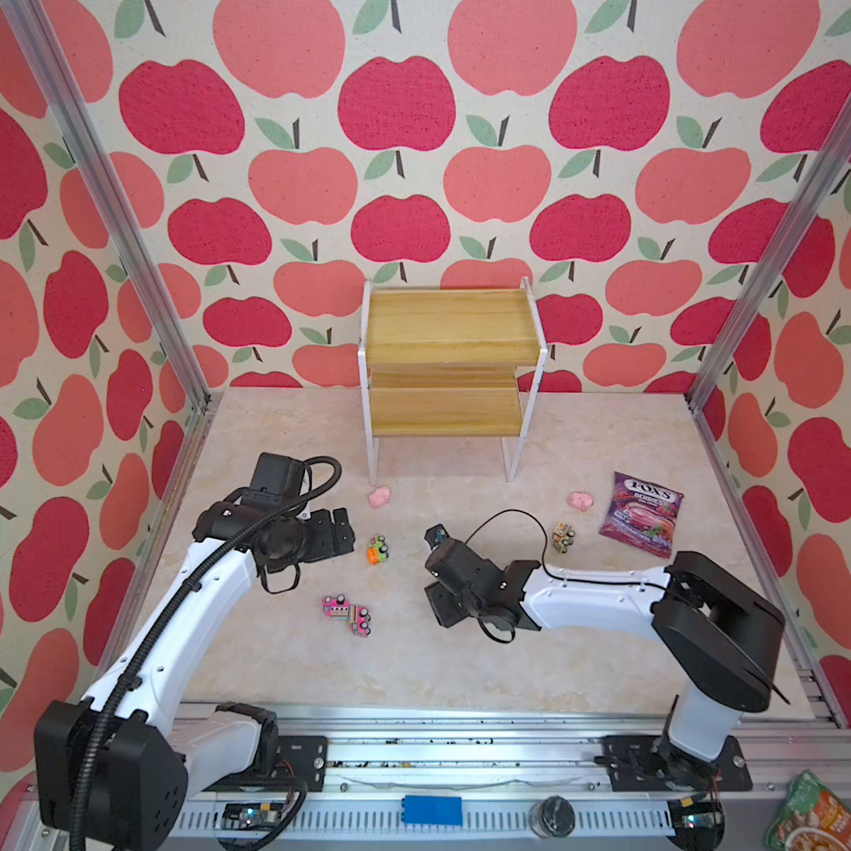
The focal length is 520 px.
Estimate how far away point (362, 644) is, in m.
0.867
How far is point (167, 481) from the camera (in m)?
1.143
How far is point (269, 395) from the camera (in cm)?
124.1
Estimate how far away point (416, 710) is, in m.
0.813
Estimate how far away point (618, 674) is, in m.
0.840
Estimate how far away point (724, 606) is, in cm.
51.7
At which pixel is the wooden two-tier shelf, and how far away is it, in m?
(437, 363), 0.819 m
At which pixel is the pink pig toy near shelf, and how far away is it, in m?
(379, 498), 1.029 m
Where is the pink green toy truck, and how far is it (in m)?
(359, 616), 0.874 m
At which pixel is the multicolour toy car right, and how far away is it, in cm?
(562, 535), 97.0 cm
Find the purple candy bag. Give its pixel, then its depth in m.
(640, 513), 0.998 m
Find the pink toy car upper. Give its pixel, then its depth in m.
(337, 608), 0.883 m
